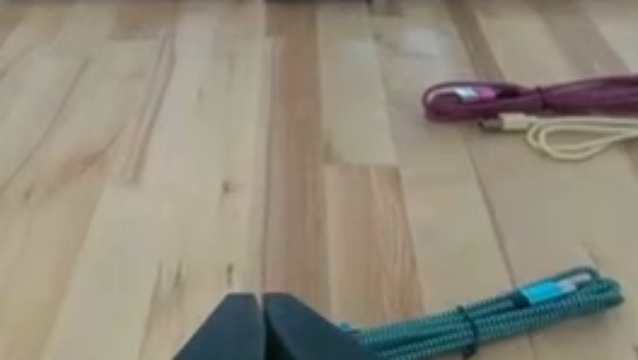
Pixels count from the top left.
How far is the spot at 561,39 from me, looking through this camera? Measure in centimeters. 64.8 cm or so.
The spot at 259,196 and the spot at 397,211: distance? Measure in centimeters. Estimated: 7.8 cm.
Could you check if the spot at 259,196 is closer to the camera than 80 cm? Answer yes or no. yes
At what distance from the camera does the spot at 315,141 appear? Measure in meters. That's 0.509 m.
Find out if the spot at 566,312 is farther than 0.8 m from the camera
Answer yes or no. no
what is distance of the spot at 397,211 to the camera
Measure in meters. It's about 0.448 m away.
